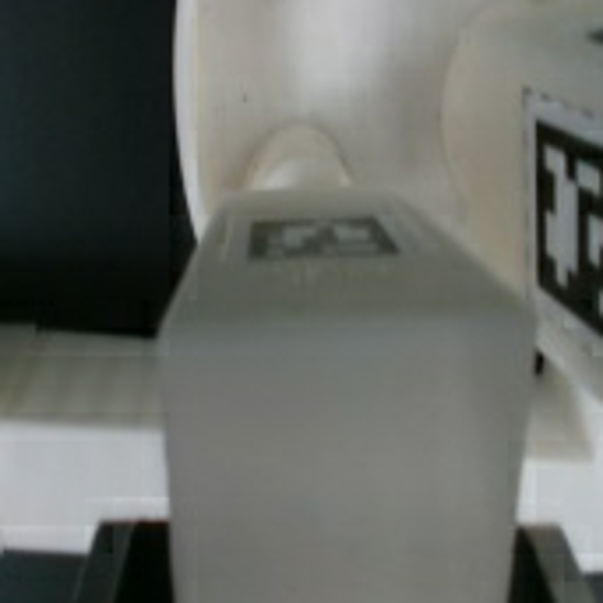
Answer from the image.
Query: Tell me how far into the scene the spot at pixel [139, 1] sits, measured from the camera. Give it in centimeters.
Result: approximately 14.2 cm
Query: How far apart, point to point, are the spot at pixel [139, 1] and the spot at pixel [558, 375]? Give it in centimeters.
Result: approximately 13.3 cm
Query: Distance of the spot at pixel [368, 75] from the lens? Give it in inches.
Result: approximately 5.8 in
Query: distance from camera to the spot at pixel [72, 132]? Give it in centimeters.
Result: approximately 14.8 cm
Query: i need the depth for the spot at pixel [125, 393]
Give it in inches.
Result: approximately 5.7 in
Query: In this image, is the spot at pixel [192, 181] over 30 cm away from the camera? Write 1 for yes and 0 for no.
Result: 0
